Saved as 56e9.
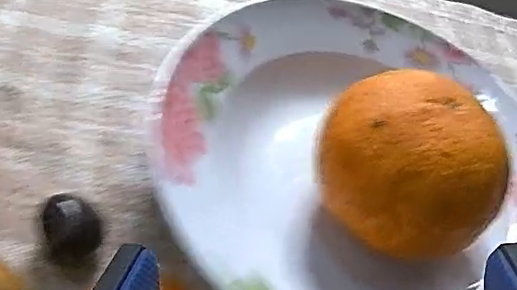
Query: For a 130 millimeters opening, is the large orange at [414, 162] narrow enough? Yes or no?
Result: Yes.
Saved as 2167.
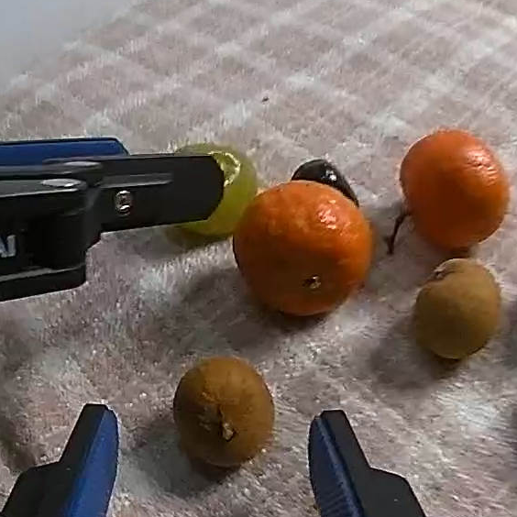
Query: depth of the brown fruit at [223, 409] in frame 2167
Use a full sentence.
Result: The distance between the camera and the brown fruit at [223, 409] in frame 2167 comes out to 132 millimeters.
